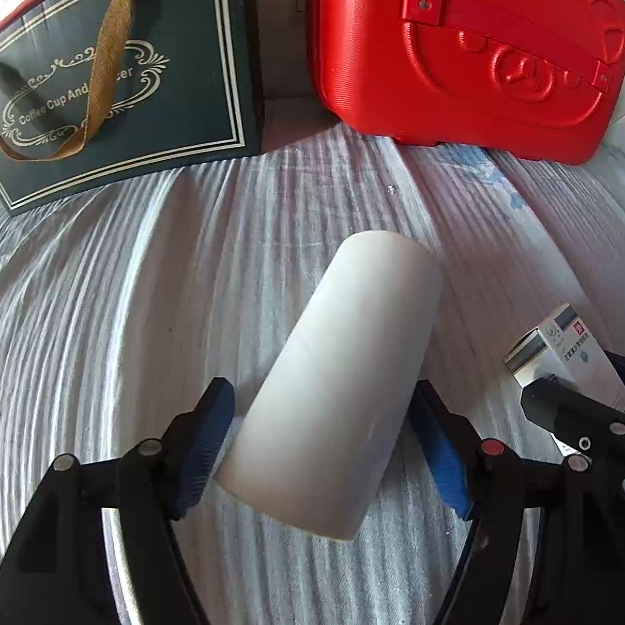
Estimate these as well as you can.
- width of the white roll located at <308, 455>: 4.2 cm.
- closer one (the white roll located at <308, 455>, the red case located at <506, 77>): The white roll.
